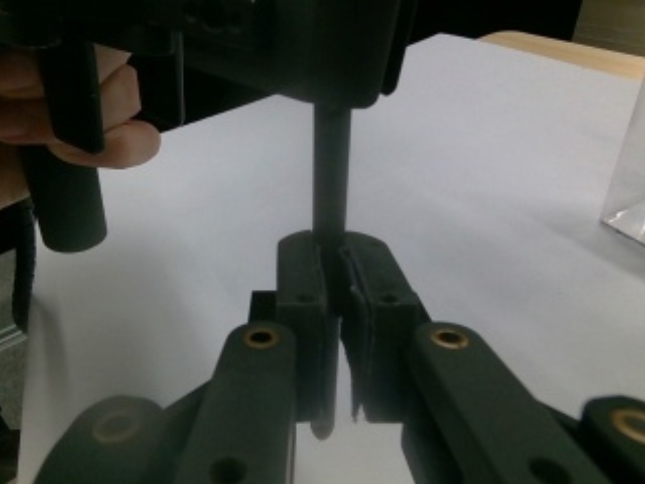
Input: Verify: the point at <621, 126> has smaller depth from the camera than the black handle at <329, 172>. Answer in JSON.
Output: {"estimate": false}
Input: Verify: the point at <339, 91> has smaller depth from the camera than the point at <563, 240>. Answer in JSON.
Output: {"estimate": true}
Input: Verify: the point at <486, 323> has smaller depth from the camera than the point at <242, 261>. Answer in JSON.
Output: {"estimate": true}
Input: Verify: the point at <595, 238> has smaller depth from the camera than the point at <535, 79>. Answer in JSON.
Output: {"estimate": true}
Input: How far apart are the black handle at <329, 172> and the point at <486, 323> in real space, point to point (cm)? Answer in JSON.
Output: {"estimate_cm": 16.7}
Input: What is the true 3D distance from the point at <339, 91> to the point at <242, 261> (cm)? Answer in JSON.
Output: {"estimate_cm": 21.8}
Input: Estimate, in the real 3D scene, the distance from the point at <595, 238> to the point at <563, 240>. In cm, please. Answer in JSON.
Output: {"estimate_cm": 1.6}
